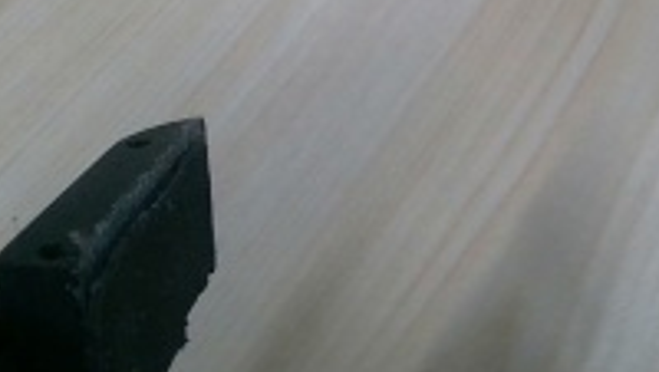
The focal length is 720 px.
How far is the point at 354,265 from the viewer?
13.8cm

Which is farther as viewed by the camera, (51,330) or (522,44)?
(522,44)

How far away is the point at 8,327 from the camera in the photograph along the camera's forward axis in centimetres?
7.0

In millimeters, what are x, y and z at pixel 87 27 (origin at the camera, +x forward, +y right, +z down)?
(156, -51, -34)

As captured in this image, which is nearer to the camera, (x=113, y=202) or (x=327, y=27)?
(x=113, y=202)

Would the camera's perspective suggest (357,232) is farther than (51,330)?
Yes

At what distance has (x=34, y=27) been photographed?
0.512 ft

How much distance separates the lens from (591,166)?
145mm

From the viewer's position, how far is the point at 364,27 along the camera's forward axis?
0.157 meters

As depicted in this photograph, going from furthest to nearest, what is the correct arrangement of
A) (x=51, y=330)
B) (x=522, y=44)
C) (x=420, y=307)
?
(x=522, y=44) > (x=420, y=307) > (x=51, y=330)

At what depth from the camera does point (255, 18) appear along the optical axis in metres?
0.157

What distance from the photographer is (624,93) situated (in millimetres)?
151

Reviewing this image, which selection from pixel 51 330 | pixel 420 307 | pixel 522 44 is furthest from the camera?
pixel 522 44

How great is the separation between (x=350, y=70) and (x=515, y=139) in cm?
3.8

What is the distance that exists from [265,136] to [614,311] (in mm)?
77

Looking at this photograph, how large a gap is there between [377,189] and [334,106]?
0.79 inches

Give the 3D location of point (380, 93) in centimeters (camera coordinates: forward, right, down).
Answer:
(15.1, 1.1, -2.0)

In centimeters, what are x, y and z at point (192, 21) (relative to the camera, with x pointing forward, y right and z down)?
(15.7, -2.9, -3.6)

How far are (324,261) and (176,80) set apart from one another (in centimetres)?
5.0

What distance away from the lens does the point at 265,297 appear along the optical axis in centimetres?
13.6

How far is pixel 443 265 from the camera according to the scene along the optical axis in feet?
0.451

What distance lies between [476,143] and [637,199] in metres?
0.035
